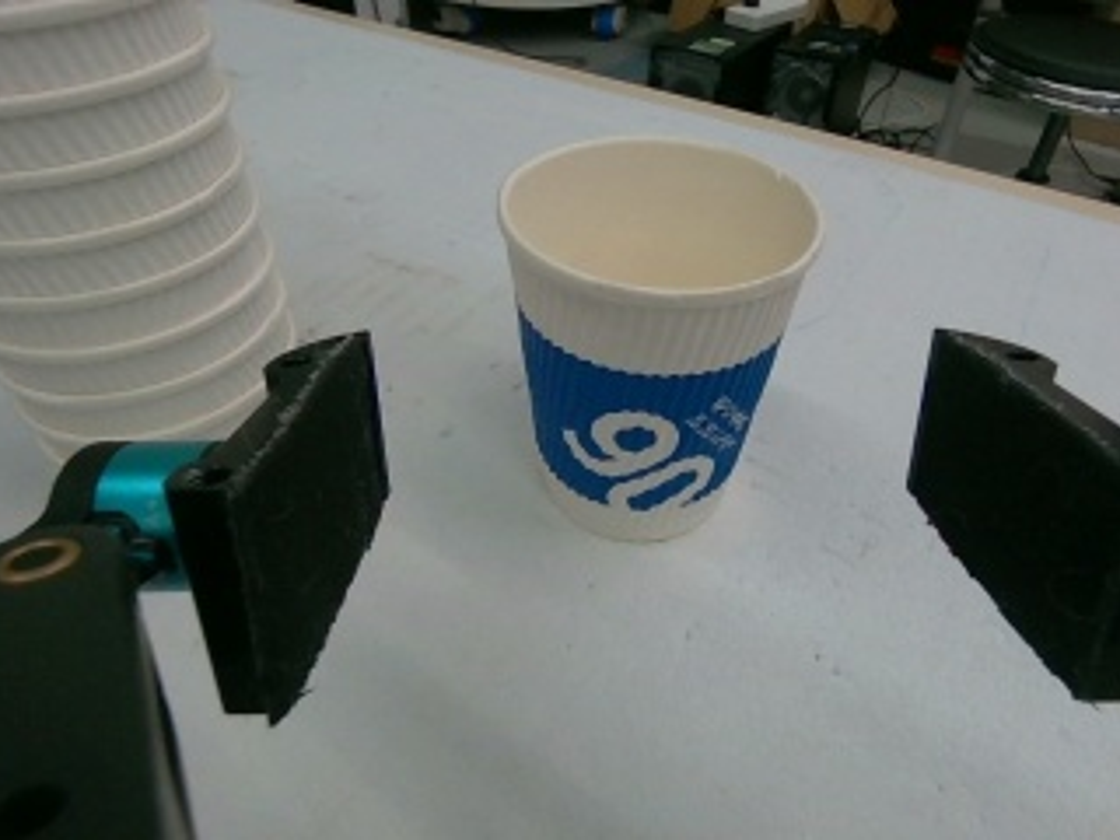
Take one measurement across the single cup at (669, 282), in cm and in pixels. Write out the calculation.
Physical size ~ 10.3 cm
Opposite edges: (646, 139), (707, 512)
Apparent size = sqrt((707 - 646)**2 + (512 - 139)**2) = 378 px
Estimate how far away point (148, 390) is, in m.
0.19
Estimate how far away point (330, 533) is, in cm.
9.3
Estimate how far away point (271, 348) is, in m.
0.22
